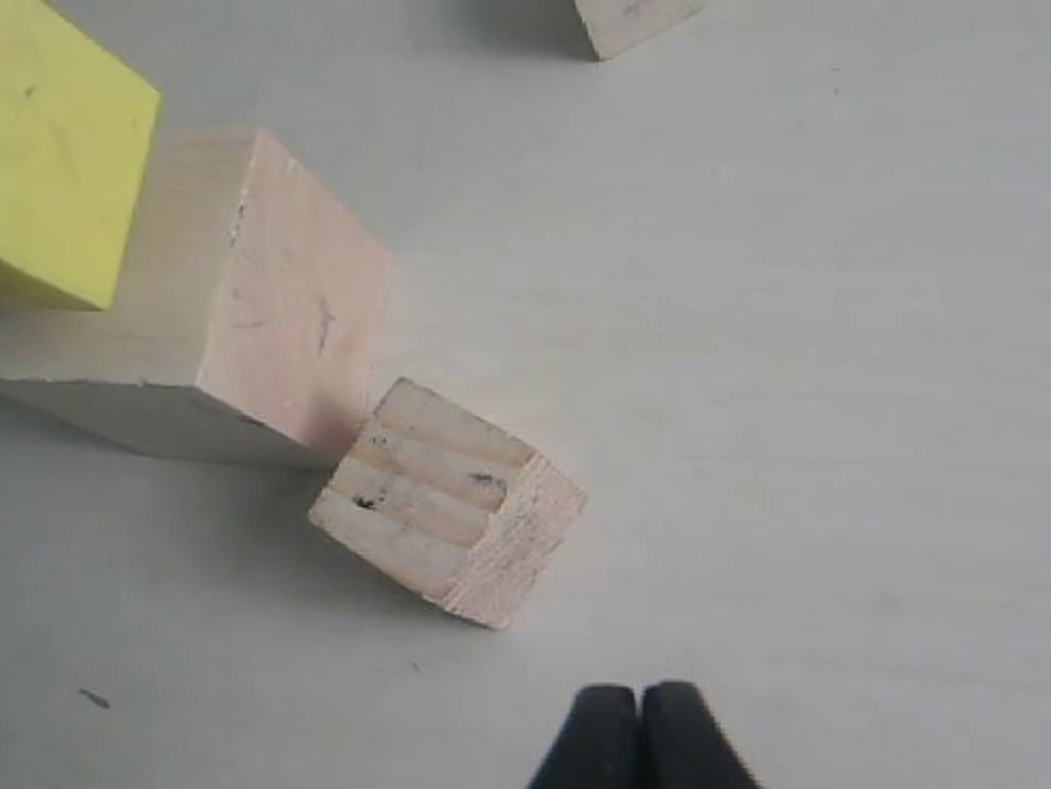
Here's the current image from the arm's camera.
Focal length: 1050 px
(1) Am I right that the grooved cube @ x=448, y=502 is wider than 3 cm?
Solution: yes
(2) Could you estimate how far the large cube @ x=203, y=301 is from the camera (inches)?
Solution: Approximately 11.3 in.
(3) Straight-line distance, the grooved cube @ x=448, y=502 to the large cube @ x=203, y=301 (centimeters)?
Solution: approx 8.6 cm
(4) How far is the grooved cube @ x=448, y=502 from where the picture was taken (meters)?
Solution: I'd say 0.285 m.
